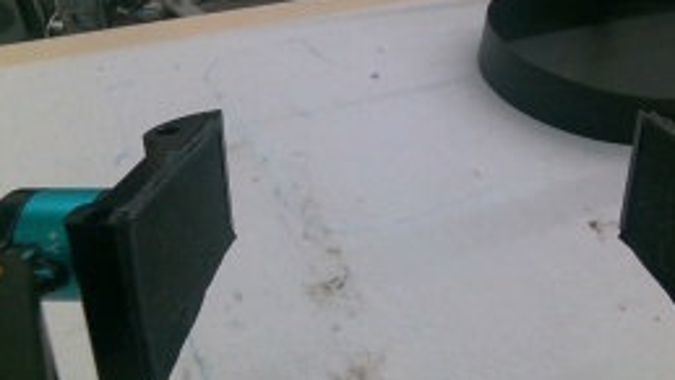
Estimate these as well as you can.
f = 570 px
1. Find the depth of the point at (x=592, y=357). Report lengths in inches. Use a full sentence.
In camera coordinates, the point at (x=592, y=357) has a depth of 7.7 inches.
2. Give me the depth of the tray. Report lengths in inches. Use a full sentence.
The tray has a depth from the camera of 11.4 inches.
